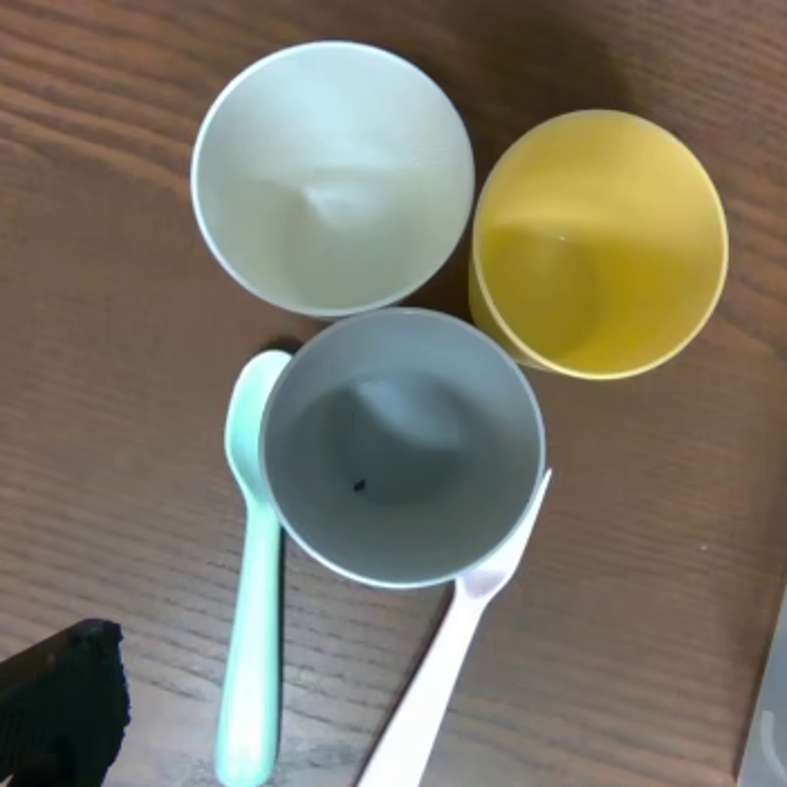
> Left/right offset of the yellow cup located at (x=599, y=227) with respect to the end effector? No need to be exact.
5 cm to the right
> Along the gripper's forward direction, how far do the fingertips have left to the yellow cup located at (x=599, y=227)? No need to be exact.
21 cm
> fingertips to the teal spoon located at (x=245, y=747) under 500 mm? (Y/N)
Y
